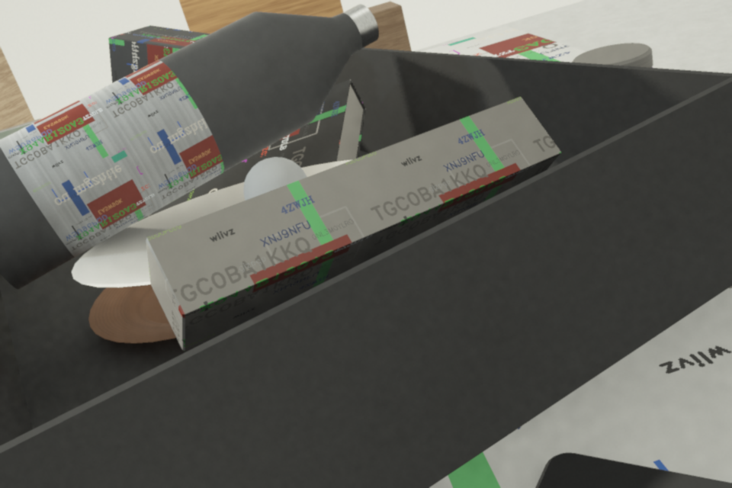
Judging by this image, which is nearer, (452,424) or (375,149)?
(452,424)

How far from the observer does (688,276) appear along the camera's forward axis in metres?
0.396

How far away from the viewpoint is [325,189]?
1.064ft

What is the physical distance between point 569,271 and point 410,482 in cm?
12.5

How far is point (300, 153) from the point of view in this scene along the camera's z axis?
1.912 feet

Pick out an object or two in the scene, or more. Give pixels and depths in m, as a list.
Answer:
- bottle (165, 133): 0.463 m

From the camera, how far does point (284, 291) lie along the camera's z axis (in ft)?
1.070

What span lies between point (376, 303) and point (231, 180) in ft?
1.098

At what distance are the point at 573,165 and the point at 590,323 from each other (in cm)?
8.6

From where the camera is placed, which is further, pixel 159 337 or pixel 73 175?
pixel 159 337

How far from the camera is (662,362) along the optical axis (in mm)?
375

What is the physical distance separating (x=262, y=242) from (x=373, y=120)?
0.465 m

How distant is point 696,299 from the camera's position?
40.5cm

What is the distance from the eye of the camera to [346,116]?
24.01 inches

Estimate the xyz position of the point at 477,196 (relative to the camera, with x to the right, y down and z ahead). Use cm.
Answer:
(5.5, -2.3, 35.5)

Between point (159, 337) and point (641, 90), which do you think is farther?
point (159, 337)

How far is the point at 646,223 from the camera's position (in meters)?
0.367

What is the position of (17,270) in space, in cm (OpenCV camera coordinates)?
(-21.5, 1.6, 44.8)
